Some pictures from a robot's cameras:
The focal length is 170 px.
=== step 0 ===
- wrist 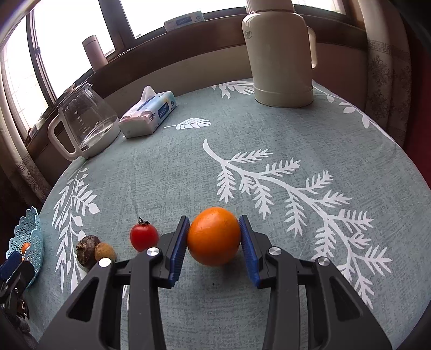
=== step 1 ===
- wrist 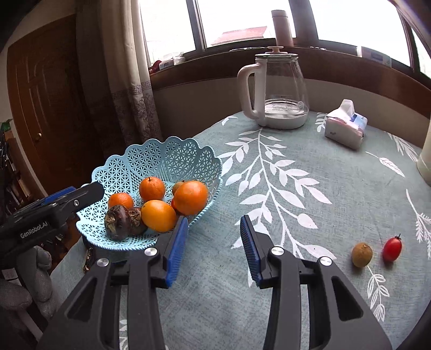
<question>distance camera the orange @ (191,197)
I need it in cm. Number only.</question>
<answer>17.5</answer>
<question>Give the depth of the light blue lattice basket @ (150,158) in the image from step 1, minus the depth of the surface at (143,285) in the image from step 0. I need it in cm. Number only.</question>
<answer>23.8</answer>
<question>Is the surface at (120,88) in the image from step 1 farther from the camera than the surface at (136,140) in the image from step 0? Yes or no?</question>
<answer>yes</answer>
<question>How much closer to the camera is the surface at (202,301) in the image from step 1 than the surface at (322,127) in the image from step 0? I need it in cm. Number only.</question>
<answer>7.1</answer>
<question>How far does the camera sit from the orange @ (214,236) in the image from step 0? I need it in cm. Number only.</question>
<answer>9.7</answer>
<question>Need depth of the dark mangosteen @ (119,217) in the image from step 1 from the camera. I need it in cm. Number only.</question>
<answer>16.5</answer>
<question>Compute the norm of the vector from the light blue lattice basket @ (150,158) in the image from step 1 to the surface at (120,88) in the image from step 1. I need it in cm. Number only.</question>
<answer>86.9</answer>
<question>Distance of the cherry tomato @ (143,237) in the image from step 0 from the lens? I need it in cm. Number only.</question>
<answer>13.3</answer>
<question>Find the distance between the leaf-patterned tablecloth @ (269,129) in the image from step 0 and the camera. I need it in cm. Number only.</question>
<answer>21.9</answer>
